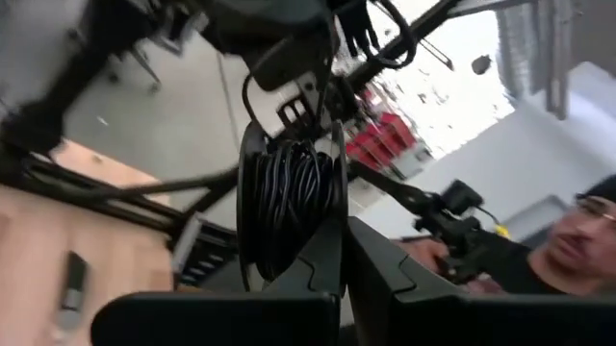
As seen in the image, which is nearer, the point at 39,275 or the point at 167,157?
the point at 39,275

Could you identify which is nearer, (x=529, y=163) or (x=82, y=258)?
(x=82, y=258)

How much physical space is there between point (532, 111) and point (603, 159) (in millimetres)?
740

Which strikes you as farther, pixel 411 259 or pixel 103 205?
pixel 103 205

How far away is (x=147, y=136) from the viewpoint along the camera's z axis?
2.329 metres

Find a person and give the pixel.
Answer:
(577, 239)

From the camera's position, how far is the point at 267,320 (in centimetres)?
3.5

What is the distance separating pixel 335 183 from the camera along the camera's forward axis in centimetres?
10.6

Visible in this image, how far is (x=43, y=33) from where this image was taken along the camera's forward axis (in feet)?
6.744

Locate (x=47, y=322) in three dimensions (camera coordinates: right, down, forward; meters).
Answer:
(-0.418, 0.235, 0.493)

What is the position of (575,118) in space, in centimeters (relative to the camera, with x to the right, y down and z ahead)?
(250.9, -53.9, 291.5)

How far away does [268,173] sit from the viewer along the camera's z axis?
10.6cm

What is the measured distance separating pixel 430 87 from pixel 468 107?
562 millimetres

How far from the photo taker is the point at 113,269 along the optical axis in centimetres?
62.8

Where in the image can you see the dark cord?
[288,187]

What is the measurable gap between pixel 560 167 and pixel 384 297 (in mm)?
3636

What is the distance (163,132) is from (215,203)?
2.023 metres

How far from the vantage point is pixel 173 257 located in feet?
2.512

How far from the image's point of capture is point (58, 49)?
208.3 cm
